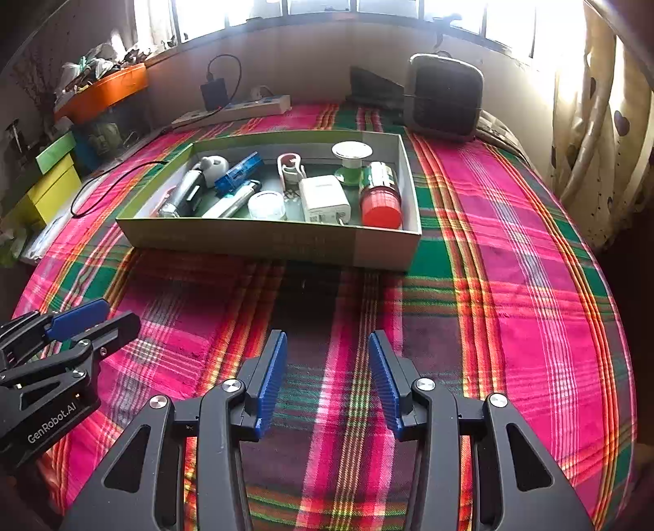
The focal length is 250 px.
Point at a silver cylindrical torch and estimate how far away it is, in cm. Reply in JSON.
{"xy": [180, 196], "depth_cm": 18.3}
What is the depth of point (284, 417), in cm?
10.8
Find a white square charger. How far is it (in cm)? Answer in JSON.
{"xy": [325, 199], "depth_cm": 17.3}
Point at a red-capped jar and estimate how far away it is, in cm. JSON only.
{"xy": [381, 196], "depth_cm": 16.2}
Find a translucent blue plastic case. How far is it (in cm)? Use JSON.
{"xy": [239, 172], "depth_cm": 21.2}
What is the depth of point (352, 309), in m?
0.144
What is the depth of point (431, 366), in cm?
12.0
